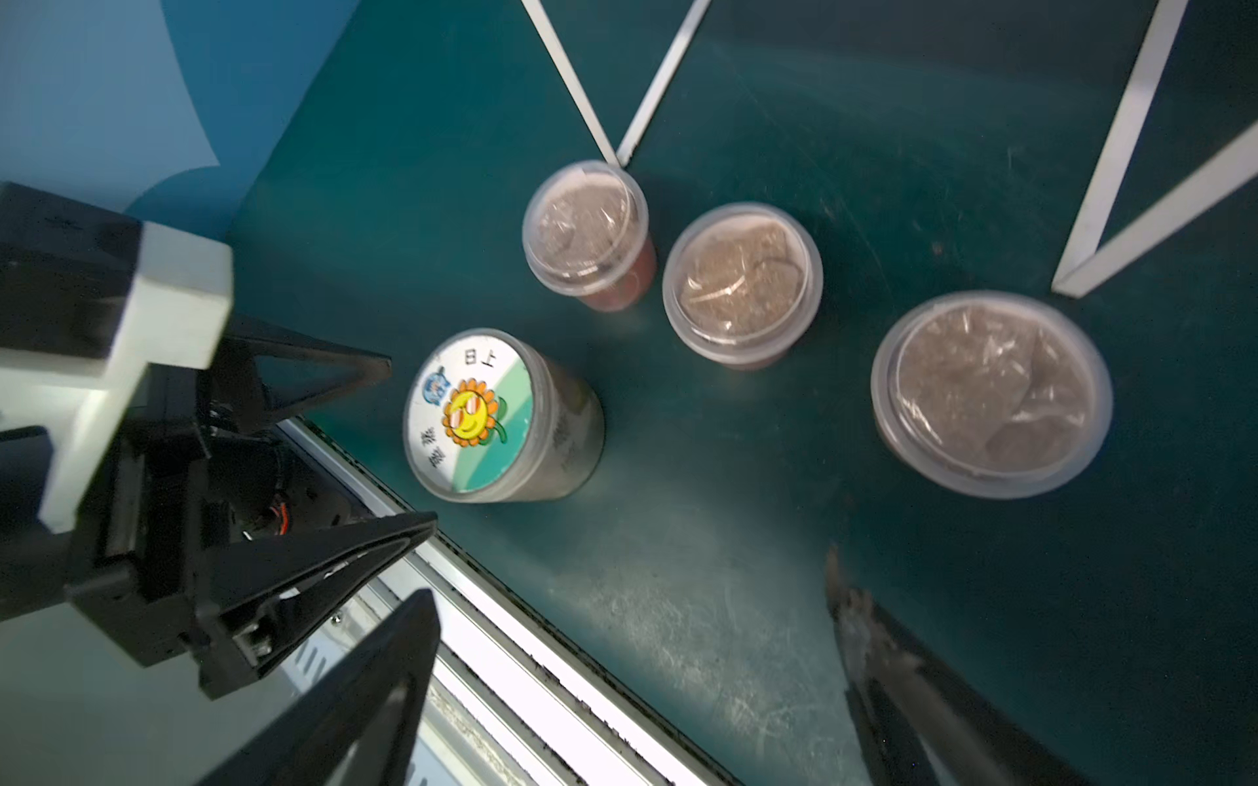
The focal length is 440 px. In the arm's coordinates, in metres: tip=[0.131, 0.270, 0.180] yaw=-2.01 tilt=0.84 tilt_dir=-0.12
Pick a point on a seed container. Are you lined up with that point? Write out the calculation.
Seed container: pixel (477, 416)
Spot straight below the gripper: (730, 567)
Gap right in the image ~ -0.111 m
Gap up in the image ~ 0.068 m
Image right, in the arm's axes = (cos(yaw), sin(yaw)) = (cos(-2.01), sin(-2.01)) = (-0.425, -0.905)
Image up, in the arm's axes = (-sin(yaw), cos(yaw)) = (0.905, -0.425)
Move = gap right * image right + gap up * image up = -0.111 * (-0.425, -0.905) + 0.068 * (0.905, -0.425) = (0.109, 0.072) m
New position = tip + move = (0.131, 0.270) + (0.109, 0.072) = (0.240, 0.342) m
Distance to move = sqrt(0.109**2 + 0.072**2) = 0.131 m
Lined up (within 0.02 m)? 0.131 >= 0.02, so no
